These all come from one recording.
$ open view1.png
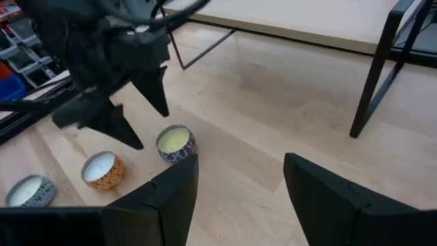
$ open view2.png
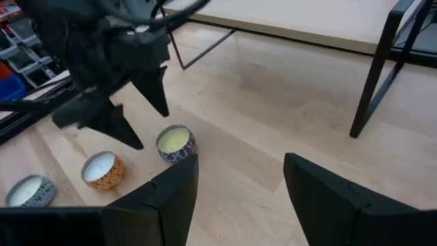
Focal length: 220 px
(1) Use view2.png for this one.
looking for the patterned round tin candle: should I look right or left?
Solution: Left.
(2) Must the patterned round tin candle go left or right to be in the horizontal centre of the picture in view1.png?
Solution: Right.
